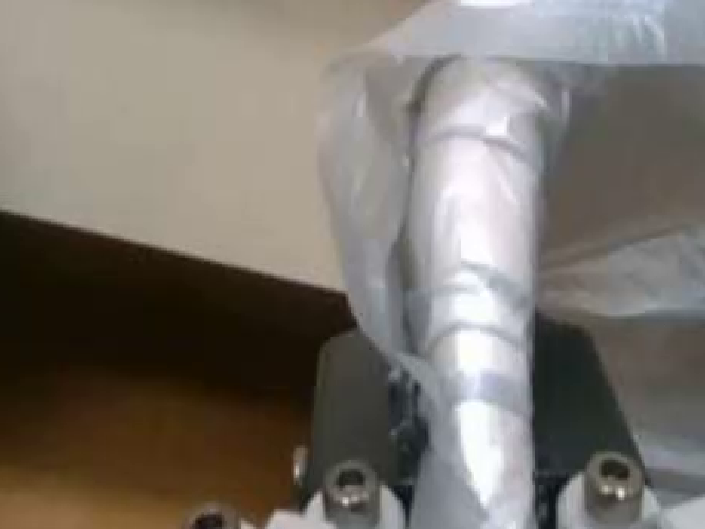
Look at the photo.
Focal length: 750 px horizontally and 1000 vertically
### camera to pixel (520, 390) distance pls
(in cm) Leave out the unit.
10.9

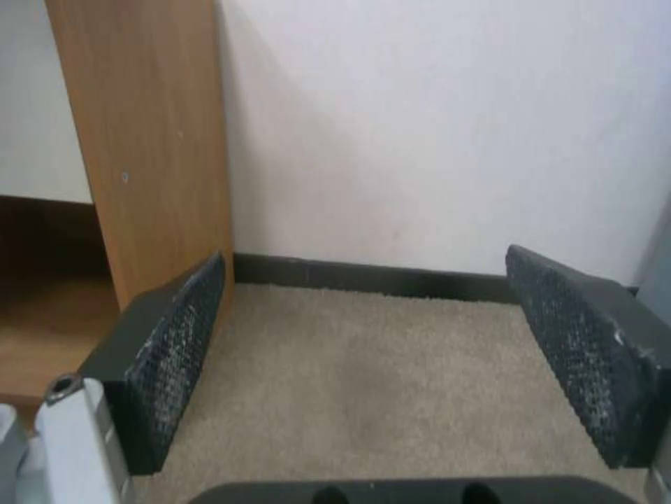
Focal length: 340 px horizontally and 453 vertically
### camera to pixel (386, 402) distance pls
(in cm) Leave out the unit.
54.6

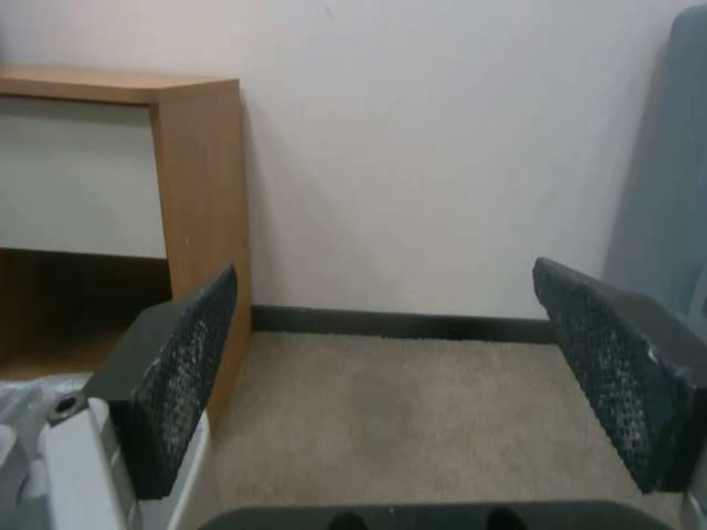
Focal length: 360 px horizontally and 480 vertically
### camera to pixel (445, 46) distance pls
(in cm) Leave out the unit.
71.7

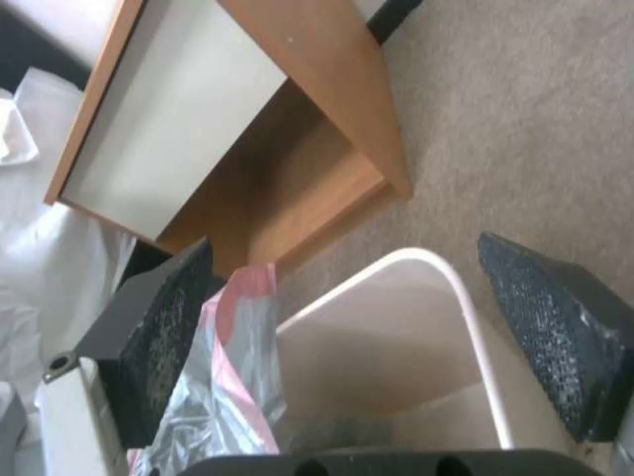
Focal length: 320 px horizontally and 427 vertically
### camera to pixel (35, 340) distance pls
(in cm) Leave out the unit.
45.0

